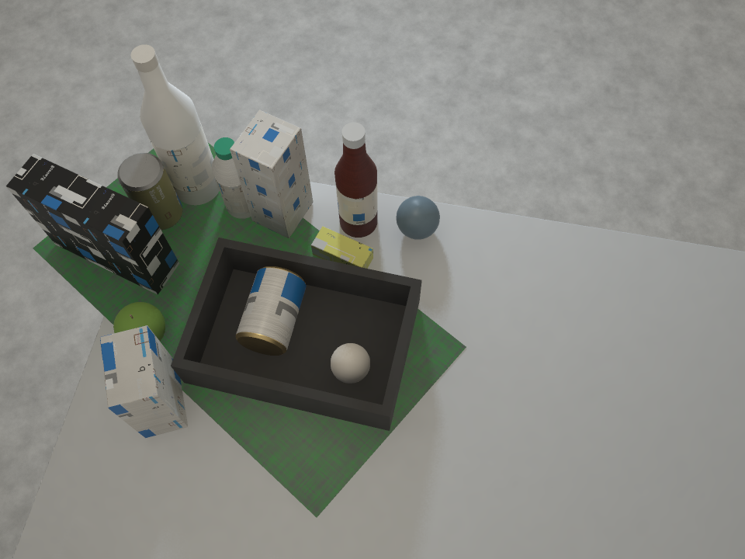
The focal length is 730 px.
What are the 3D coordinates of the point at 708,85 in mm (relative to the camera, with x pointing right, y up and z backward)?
(1044, 605, -2286)

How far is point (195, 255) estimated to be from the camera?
44.64 inches

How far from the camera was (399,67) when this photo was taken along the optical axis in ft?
7.64

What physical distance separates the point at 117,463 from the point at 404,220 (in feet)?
1.73

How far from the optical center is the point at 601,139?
2.20 m

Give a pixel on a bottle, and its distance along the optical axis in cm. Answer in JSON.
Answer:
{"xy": [174, 131], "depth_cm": 100.5}

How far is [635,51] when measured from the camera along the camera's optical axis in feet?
7.70

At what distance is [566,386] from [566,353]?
4.9cm

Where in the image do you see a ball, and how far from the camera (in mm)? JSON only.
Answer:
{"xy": [350, 362], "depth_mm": 996}

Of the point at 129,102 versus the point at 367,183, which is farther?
the point at 129,102

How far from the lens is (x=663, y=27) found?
2.39m

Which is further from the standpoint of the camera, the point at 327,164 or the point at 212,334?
the point at 327,164

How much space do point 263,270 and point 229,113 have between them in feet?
4.42

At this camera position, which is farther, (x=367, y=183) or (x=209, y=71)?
(x=209, y=71)

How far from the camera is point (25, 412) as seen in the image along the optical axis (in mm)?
1866

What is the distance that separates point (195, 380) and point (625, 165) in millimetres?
1586

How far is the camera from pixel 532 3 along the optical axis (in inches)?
96.08

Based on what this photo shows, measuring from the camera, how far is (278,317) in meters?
1.01

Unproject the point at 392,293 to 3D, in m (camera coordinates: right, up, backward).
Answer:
(0.029, -0.021, -1.062)
